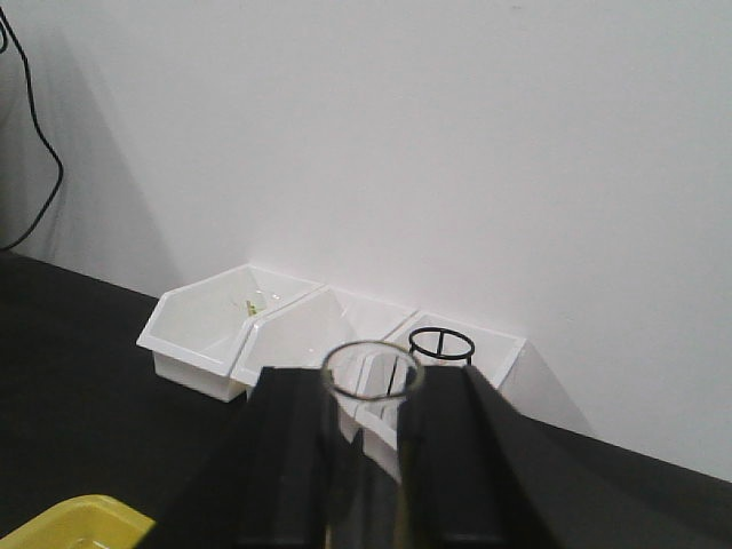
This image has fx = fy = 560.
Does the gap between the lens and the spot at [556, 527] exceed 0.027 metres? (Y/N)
Y
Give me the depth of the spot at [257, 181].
0.918 metres
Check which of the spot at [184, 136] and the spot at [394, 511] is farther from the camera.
the spot at [184, 136]
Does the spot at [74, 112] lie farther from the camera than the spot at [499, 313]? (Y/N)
Y
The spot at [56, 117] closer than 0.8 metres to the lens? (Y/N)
N
